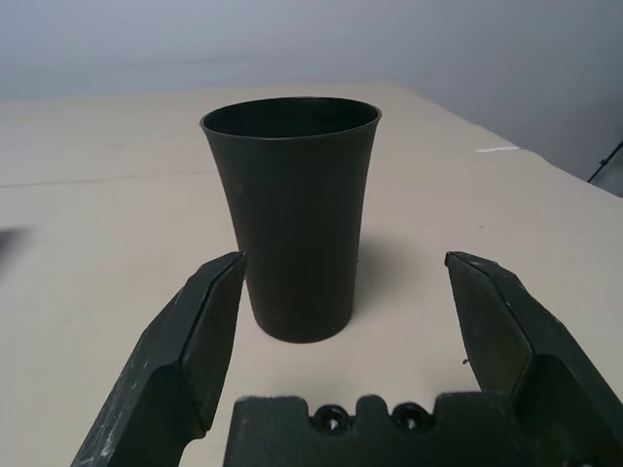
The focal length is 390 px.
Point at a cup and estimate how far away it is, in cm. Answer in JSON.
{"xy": [290, 217], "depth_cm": 17.2}
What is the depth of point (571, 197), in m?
0.361
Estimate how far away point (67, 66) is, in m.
1.032
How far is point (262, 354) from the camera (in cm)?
20.7
